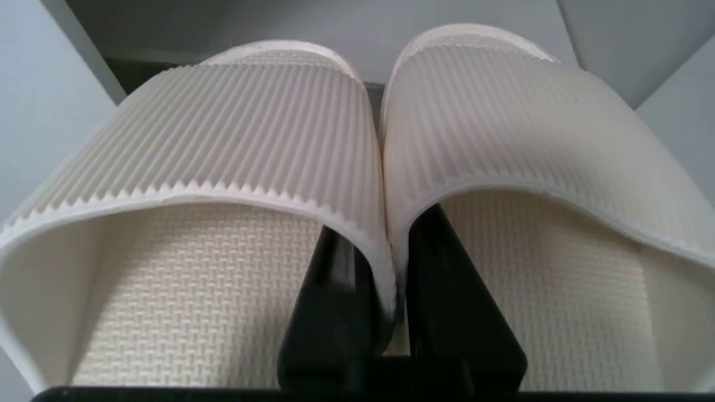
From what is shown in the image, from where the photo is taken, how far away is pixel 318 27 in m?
0.305

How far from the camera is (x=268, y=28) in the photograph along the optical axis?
30.4cm

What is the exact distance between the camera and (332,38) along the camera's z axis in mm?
301

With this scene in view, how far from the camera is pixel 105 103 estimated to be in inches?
7.50

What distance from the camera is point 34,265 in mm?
100

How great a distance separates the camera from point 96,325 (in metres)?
0.115

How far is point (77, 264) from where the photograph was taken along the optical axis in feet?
0.374
